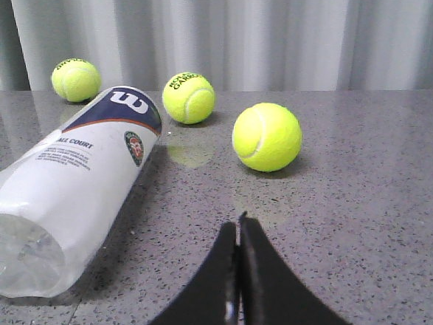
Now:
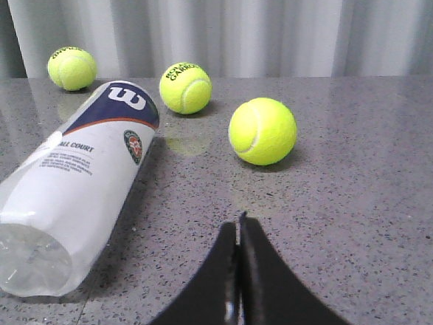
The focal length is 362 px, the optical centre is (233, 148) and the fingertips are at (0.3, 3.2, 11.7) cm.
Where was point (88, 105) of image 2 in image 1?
[89, 107]
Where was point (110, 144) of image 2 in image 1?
[110, 142]
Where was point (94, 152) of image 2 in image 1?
[94, 148]
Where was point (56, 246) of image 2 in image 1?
[48, 240]
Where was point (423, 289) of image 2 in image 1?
out of view
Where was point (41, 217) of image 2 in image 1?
[34, 208]
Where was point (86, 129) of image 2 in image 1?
[86, 127]
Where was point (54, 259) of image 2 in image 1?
[45, 256]
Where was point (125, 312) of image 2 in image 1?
[119, 315]
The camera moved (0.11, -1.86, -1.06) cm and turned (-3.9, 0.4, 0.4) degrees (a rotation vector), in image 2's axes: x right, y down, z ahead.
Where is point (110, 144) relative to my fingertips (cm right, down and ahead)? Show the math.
Same point in image 1: (110, 142)
Lens distortion: small
Without the rotation = (110, 142) rotated by (3.9, -0.4, -0.4) degrees = (107, 118)
Shift in y = 118 - 144 = -26 px
Pixels from centre = 118 - 148 = -30 px
Depth = (focal length · move down - pixels from centre · move ahead) / shift = (362 · (-1.86) - (-30) · (-1.06)) / (-26) = (-673.32 - 31.8) / (-26) = -705.12 / (-26) = 27.1 cm
Right of the camera = (x - centre x) · depth / focal length = (110 - 233) · 27.1 / 362 = -9.2 cm
Down from the camera = (y - centre y) · depth / focal length = (144 - 148) · 27.1 / 362 = -0.3 cm
From the fingertips = (right, down, depth) - fingertips = (-9.2, -0.3, 27.1) - (0.3, 3.2, 11.7) = (-9.5, -3.5, 15.4) cm
Between the fingers? no
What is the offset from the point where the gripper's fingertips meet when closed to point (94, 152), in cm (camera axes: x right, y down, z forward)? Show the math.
Same point in image 1: (94, 148)
Lens distortion: small
Without the rotation = (94, 148) rotated by (3.9, -0.4, -0.4) degrees = (91, 124)
Shift in y = 124 - 152 = -28 px
Pixels from centre = 124 - 148 = -24 px
Depth = (focal length · move down - pixels from centre · move ahead) / shift = (362 · (-1.86) - (-24) · (-1.06)) / (-28) = (-673.32 - 25.44) / (-28) = -698.76 / (-28) = 25.0 cm
Right of the camera = (x - centre x) · depth / focal length = (94 - 233) · 25.0 / 362 = -9.6 cm
Down from the camera = (y - centre y) · depth / focal length = (152 - 148) · 25.0 / 362 = 0.3 cm
From the fingertips = (right, down, depth) - fingertips = (-9.6, 0.3, 25.0) - (0.3, 3.2, 11.7) = (-9.9, -2.9, 13.3) cm
Between the fingers? no
